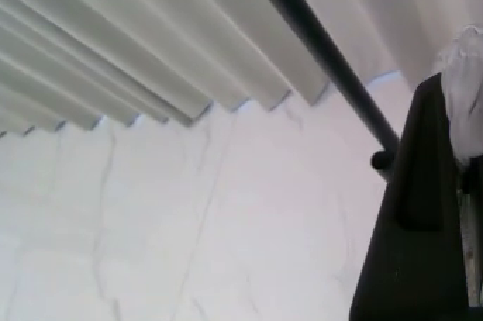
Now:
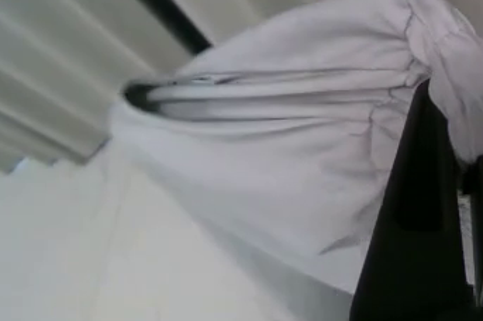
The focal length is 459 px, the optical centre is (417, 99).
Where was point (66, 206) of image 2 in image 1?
[174, 162]
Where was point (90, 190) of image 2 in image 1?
[195, 150]
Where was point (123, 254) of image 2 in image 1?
[220, 214]
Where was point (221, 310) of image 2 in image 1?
[306, 282]
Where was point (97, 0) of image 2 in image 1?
out of view
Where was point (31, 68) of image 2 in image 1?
[152, 35]
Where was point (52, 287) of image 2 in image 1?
[160, 236]
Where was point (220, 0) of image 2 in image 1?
out of view
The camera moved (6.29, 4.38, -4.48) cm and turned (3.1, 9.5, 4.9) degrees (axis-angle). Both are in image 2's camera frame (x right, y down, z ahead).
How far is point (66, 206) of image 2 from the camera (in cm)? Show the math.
Same point in image 1: (174, 162)
Lens distortion: too large to triangulate
Depth ~ 151.7 cm
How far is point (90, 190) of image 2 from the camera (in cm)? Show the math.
Same point in image 1: (195, 150)
Lens distortion: too large to triangulate
Depth ~ 153.4 cm
